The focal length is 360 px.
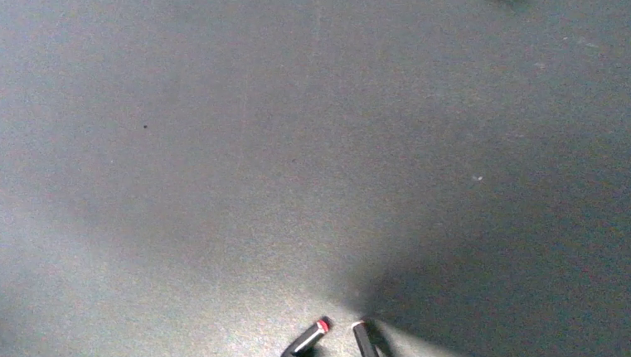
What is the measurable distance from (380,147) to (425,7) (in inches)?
2.41

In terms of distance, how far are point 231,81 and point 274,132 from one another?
4.0cm

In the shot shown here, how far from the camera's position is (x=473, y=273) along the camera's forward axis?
12.9 cm

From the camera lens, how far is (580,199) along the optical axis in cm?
12.0

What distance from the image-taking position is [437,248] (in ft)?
0.44

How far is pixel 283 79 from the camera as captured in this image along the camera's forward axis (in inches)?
6.80

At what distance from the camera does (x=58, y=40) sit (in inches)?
10.01

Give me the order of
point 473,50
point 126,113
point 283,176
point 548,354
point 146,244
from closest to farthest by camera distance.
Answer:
point 548,354, point 473,50, point 283,176, point 146,244, point 126,113

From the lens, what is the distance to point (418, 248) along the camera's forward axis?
138 millimetres

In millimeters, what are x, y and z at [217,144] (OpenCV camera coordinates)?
(-50, -17, 184)

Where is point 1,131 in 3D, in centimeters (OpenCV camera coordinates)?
(-24.1, -3.6, 26.9)

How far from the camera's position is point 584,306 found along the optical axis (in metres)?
0.12

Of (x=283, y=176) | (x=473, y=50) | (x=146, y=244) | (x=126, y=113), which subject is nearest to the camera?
(x=473, y=50)

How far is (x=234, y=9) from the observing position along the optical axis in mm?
191

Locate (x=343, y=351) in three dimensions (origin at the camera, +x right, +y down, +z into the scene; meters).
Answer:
(0.011, 0.070, 0.143)

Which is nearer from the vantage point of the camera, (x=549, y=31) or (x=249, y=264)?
(x=549, y=31)

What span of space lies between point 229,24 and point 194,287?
13.8 cm

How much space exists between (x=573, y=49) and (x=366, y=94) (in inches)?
2.92

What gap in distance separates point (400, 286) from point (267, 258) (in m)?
0.06

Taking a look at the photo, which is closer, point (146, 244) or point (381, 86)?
point (381, 86)

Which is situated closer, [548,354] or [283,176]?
[548,354]

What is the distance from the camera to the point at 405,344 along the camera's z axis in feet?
0.44

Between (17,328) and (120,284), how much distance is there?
101 millimetres
